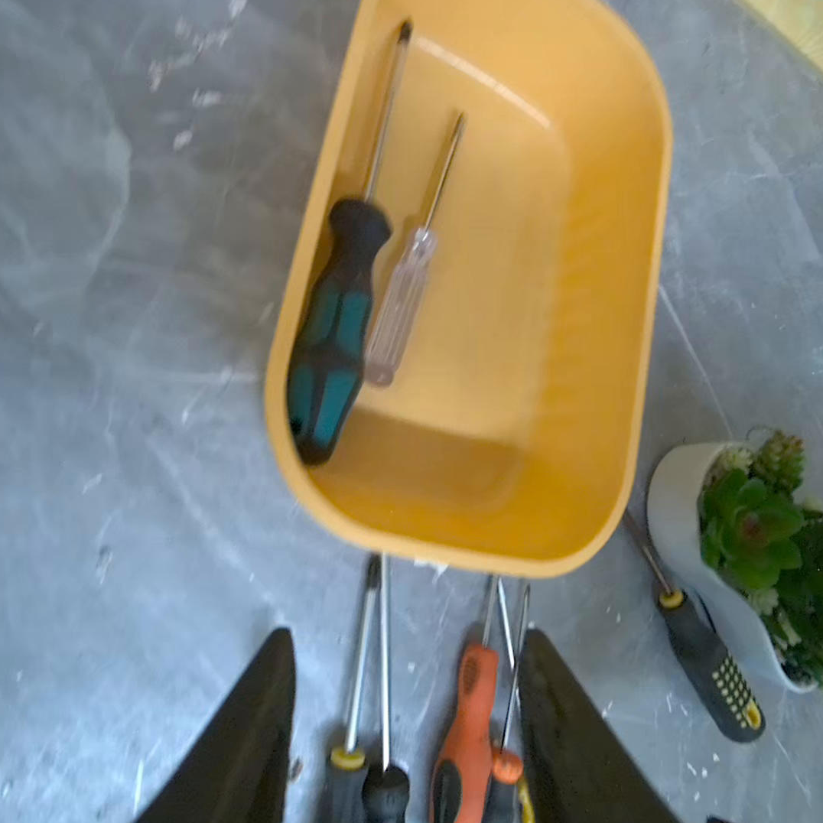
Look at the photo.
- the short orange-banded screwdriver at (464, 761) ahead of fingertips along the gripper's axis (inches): 3
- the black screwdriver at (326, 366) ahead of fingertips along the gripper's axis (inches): 5
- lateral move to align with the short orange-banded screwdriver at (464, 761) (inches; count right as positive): 1
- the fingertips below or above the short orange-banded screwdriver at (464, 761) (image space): above
